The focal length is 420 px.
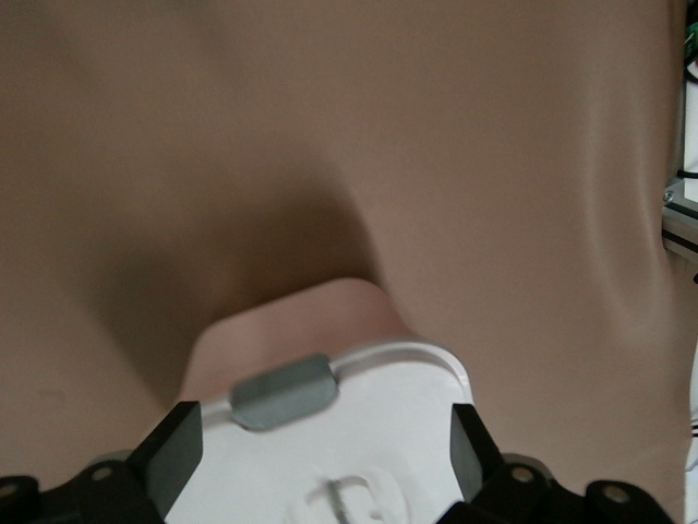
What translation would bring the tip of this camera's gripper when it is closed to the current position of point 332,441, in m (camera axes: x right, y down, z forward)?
(-0.004, 0.058, 0.126)

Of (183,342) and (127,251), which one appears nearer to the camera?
(127,251)

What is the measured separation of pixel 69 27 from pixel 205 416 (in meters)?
0.267

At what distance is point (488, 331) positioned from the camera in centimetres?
48.7

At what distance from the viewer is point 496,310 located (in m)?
0.474

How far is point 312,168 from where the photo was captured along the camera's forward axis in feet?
1.163

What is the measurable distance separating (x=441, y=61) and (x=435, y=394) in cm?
25.6

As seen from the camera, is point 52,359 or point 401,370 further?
point 52,359

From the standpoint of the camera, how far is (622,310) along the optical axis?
0.519m

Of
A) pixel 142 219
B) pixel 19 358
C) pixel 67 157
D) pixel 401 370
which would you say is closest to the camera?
pixel 401 370

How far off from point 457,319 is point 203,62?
346 millimetres

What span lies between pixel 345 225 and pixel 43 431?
365 mm

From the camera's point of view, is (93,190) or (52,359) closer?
(93,190)

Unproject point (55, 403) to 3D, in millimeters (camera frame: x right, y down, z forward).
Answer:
(-288, 133, 406)

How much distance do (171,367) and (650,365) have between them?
2.038 feet

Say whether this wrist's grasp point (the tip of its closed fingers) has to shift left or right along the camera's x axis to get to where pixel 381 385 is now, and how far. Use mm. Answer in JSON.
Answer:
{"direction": "right", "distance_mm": 29}

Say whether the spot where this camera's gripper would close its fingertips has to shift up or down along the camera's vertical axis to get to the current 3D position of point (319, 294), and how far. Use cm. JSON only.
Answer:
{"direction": "up", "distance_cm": 3.8}

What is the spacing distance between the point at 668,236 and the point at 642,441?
412 millimetres

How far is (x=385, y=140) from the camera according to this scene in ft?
1.171

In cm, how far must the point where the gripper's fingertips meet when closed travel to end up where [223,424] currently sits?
12.4

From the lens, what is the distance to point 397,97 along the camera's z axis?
1.124 feet

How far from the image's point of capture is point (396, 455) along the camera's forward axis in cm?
31.6

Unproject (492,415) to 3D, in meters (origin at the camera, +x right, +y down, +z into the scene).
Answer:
(0.186, 0.198, 0.561)

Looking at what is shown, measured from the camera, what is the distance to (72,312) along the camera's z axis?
367mm

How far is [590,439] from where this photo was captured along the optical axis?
0.643 m

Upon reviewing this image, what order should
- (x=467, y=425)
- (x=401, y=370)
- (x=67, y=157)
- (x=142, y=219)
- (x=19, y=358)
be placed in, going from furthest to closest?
(x=19, y=358), (x=142, y=219), (x=67, y=157), (x=401, y=370), (x=467, y=425)

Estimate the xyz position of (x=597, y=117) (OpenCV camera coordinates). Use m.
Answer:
(0.227, -0.139, 0.390)
